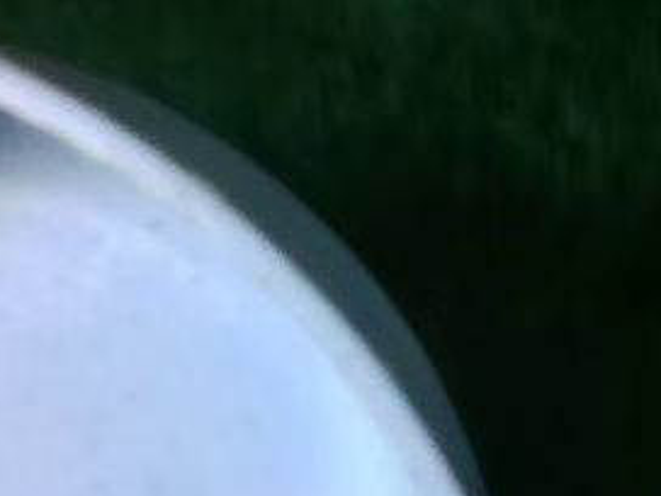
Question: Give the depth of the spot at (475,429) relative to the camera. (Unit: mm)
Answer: About 218 mm.

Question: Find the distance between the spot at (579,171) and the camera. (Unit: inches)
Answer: I'd estimate 8.2 in.

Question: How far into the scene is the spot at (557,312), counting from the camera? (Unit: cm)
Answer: About 21.3 cm.

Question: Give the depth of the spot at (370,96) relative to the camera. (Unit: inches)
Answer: Close to 8.2 in.

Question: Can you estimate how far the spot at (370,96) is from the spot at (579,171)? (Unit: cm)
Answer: About 3.1 cm.

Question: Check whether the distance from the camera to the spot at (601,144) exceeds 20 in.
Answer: Nope

